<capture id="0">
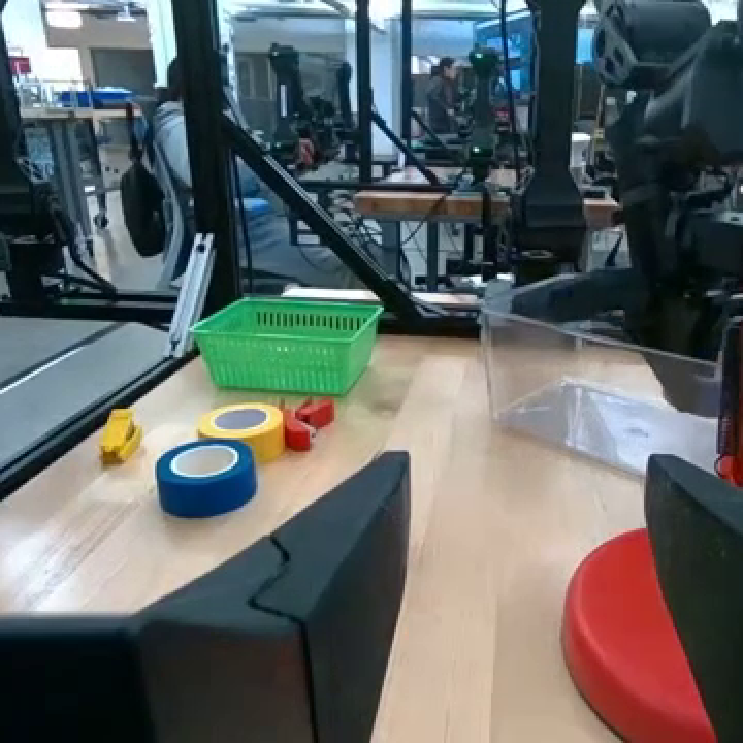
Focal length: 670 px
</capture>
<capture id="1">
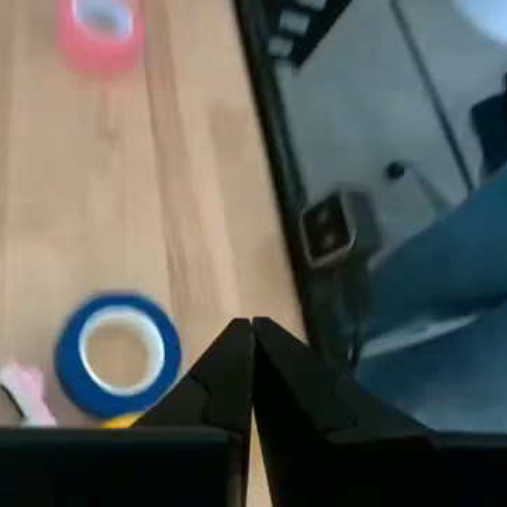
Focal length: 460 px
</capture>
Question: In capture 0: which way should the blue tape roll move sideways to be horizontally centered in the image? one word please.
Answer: Right.

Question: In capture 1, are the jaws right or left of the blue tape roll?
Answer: Right.

